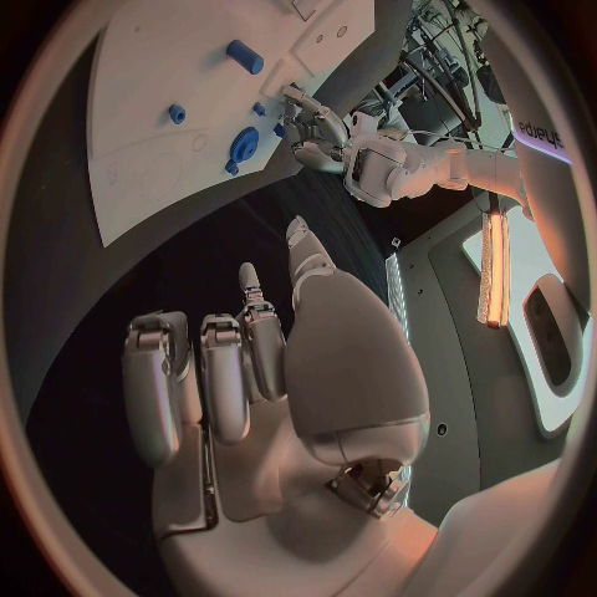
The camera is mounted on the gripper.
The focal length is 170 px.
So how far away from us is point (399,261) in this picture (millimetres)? 2239 millimetres
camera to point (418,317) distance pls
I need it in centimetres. 142.2 centimetres
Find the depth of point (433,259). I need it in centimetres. 167.6 centimetres
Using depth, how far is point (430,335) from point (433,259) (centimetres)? 98.4 centimetres
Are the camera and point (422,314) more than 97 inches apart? No
